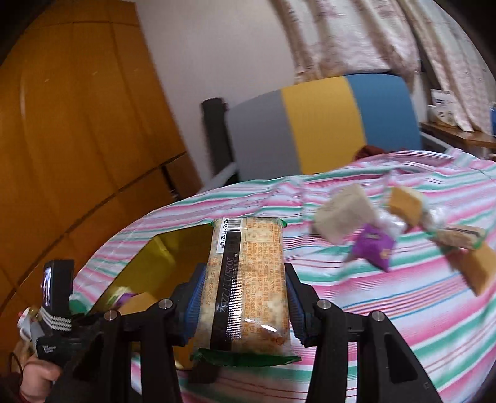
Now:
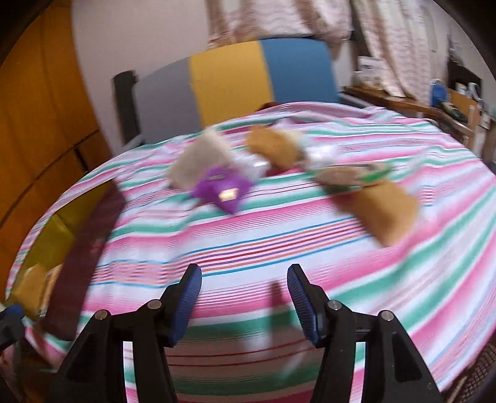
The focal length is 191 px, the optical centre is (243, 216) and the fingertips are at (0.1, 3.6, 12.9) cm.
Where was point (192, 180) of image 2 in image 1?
[343, 234]
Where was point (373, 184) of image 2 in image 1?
[477, 249]
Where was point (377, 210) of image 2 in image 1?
[477, 269]
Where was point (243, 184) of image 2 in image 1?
[391, 242]
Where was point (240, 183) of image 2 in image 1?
[390, 242]
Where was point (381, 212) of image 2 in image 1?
[479, 270]
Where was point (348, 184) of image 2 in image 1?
[459, 246]
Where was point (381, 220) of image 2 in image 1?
[478, 276]
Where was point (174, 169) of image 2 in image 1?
[325, 220]
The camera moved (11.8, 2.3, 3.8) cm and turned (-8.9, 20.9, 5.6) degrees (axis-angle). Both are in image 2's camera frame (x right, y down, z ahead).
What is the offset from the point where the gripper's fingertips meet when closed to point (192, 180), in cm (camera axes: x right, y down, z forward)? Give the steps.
Same point in image 1: (343, 234)
Lens distortion: too large to triangulate
Depth by eye ≈ 26.6 cm
Right of the camera ≈ -7.3 cm
Down from the camera ≈ -5.2 cm
From the fingertips = (right, down, depth) - fingertips = (-7.3, -5.2, 26.6) - (0.1, 3.6, 12.9) = (-7.4, -8.8, 13.7) cm
If I closed now, would that point be between the fingertips? no
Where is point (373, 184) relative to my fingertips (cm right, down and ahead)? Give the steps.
Same point in image 1: (477, 249)
Lens distortion: too large to triangulate
Depth by eye ≈ 15.9 cm
Right of the camera ≈ 13.2 cm
Down from the camera ≈ -3.2 cm
From the fingertips = (right, down, depth) - fingertips = (13.2, -3.2, 15.9) - (0.1, 3.6, 12.9) = (13.1, -6.8, 3.0) cm
If I closed now, would that point be between the fingertips? no
